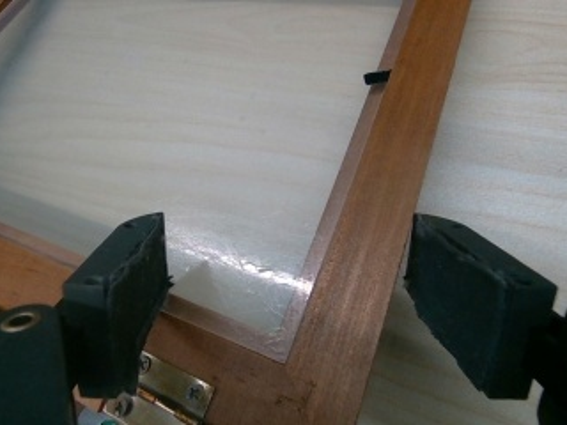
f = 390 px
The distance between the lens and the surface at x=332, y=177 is 15.0 centimeters.
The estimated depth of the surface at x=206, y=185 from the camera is 16.2 centimeters.
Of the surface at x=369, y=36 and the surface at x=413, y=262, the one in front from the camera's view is the surface at x=413, y=262.
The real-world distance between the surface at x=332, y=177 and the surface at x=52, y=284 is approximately 10.1 centimeters.
